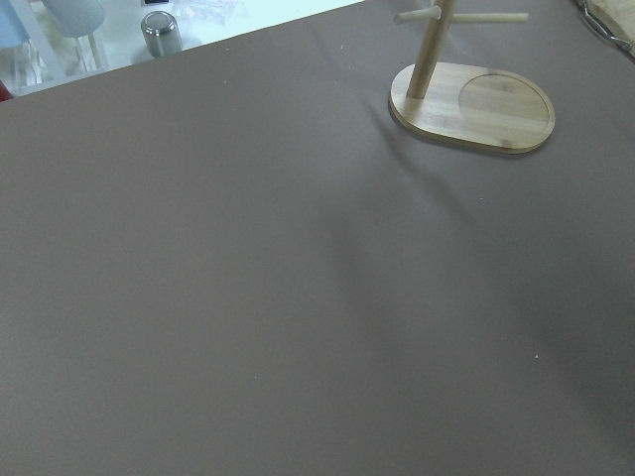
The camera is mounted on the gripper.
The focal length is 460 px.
**Question:** Identify the one closer to the camera: the point at column 384, row 43 or the point at column 439, row 174.
1. the point at column 439, row 174
2. the point at column 384, row 43
**Answer:** 1

**Question:** Give me the depth of the point at column 562, row 241.
1. 31 centimetres
2. 53 centimetres
**Answer:** 2

**Question:** Would you say the point at column 357, row 126 or the point at column 615, row 20 is farther from the camera?
1. the point at column 357, row 126
2. the point at column 615, row 20
**Answer:** 2

**Question:** What depth would a depth sensor at the camera report for the point at column 513, row 428?
1. 43 centimetres
2. 94 centimetres
3. 20 centimetres
**Answer:** 1

**Question:** I'd like the distance from the camera to the point at column 232, row 320.
1. 47 centimetres
2. 23 centimetres
**Answer:** 1

**Question:** Could you tell me how far apart the point at column 615, row 20 and the point at column 513, row 428 really are?
1. 63 centimetres
2. 123 centimetres
3. 32 centimetres
4. 17 centimetres
**Answer:** 1

